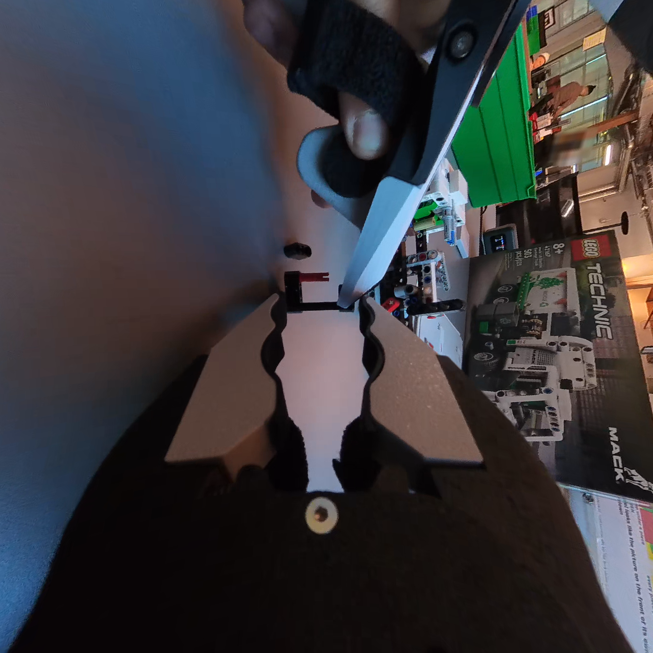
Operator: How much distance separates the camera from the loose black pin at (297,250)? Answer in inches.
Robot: 6.1 inches
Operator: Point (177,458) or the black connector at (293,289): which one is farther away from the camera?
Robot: the black connector at (293,289)
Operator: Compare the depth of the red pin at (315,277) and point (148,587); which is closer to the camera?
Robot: point (148,587)
